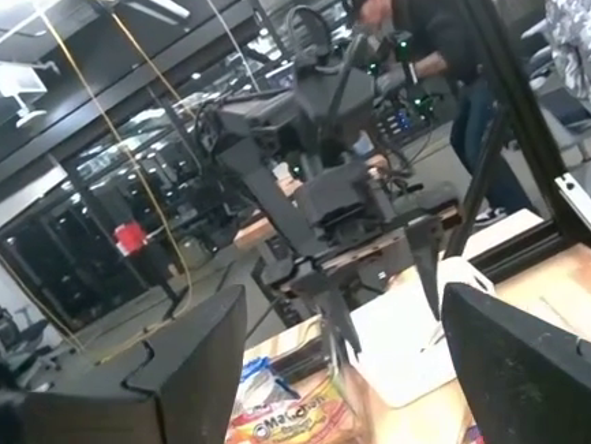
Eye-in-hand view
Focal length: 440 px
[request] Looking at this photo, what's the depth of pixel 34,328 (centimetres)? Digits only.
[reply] 473.7
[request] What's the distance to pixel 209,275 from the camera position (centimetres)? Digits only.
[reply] 493.2
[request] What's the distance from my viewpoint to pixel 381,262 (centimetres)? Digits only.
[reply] 38.0
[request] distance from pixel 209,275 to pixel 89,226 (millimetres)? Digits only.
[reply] 1346
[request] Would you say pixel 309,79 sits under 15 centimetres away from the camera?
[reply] no
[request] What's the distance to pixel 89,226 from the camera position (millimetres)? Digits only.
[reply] 4687
